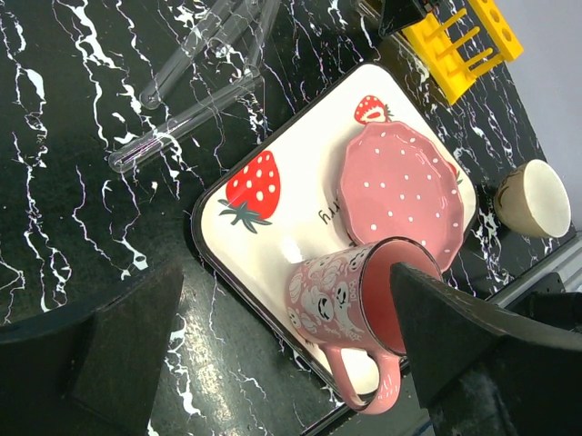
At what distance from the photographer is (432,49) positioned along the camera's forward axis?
1.786ft

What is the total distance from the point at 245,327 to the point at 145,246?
0.114m

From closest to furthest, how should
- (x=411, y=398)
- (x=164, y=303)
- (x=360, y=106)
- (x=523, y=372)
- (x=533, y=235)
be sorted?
1. (x=523, y=372)
2. (x=164, y=303)
3. (x=411, y=398)
4. (x=360, y=106)
5. (x=533, y=235)

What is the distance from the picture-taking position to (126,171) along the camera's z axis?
0.304 meters

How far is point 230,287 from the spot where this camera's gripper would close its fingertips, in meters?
0.188

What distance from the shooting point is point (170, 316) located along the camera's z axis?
0.438ft

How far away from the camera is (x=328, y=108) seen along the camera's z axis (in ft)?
1.370

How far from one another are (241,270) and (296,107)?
0.201 meters

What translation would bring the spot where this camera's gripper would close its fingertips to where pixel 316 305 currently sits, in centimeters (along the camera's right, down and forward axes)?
(2.2, 4.9, 13.9)

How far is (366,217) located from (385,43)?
0.284 metres

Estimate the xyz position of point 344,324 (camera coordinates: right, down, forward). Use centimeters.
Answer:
(3.8, 7.6, 26.0)

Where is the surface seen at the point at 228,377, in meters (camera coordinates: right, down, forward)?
(-0.055, 0.135, 0.305)

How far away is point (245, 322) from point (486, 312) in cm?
26.0

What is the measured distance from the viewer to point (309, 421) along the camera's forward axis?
0.330 m

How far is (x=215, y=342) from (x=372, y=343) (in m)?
0.138

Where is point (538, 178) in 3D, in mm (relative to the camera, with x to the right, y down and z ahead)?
(369, -64, 525)

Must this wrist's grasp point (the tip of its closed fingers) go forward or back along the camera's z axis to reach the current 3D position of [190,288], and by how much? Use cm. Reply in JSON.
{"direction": "forward", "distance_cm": 15.8}

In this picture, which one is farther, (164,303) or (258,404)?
(258,404)

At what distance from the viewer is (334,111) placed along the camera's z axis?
423 millimetres

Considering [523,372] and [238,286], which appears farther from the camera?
[238,286]

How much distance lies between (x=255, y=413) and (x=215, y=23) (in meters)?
0.394

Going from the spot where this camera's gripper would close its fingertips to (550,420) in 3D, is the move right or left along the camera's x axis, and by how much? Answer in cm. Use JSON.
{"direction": "right", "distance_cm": 4.8}

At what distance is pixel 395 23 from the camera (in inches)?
18.87

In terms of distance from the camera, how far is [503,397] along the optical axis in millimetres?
73

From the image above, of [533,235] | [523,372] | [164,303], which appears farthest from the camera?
[533,235]

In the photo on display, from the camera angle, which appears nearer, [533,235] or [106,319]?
[106,319]

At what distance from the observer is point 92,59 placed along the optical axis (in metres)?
0.312
